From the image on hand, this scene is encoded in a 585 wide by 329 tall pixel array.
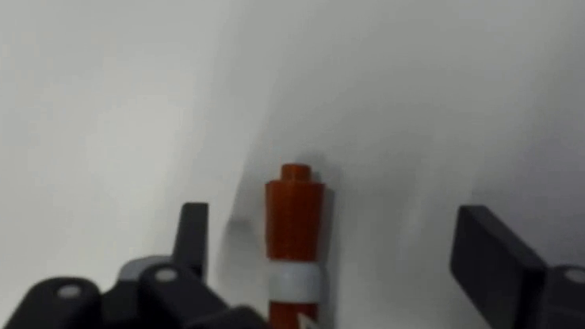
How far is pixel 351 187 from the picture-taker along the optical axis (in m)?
0.186

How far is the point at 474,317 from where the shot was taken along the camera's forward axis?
0.597ft

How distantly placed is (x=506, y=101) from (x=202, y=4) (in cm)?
10.2

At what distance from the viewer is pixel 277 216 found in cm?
17.4

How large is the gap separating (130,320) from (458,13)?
14.0cm

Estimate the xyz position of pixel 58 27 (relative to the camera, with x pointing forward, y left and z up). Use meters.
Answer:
(0.193, 0.081, 0.048)

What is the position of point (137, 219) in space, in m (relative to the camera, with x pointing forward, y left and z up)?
(0.186, 0.051, -0.018)

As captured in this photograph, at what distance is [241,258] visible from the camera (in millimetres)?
184

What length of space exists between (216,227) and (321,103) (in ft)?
0.171

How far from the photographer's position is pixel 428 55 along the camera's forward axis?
19.1 cm

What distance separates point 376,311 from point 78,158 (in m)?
0.108

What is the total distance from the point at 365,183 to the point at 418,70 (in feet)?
0.130

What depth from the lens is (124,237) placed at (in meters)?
0.185

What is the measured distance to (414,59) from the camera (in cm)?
19.1

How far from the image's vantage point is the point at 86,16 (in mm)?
194

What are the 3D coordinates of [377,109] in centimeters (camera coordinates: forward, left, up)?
(18.9, -2.6, 1.7)

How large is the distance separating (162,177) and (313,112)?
53 mm

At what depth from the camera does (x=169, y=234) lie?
0.185 meters
